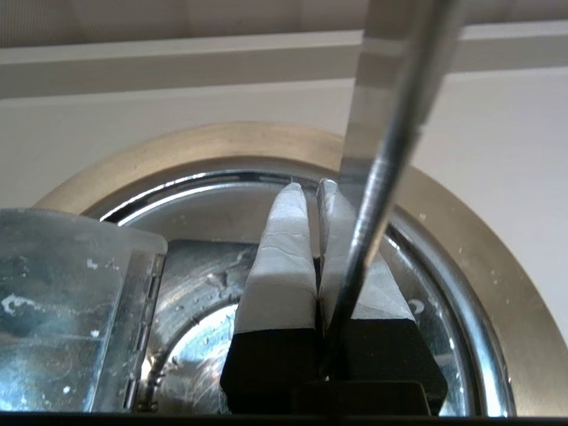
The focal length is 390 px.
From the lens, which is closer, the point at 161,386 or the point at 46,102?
the point at 161,386

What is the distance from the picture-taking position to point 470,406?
6.63 inches

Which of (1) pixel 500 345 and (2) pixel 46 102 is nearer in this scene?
(1) pixel 500 345

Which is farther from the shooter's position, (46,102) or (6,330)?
(46,102)

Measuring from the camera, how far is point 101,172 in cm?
22.6

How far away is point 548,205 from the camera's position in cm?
22.5

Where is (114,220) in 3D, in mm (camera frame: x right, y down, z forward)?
(-93, 4, 208)

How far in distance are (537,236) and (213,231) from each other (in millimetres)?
181

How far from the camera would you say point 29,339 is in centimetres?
14.7

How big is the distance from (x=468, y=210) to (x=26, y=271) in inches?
8.71

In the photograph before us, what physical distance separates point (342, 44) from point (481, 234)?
151 mm

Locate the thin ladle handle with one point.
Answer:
(388, 119)

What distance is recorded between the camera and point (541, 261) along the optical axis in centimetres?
20.8

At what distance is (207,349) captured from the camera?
0.180m

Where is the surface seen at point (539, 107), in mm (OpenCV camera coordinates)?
(174, -72, 264)

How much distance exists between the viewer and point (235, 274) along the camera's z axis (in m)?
0.198

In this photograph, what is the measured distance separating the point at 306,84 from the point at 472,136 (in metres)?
0.116

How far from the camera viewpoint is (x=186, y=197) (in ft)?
0.722
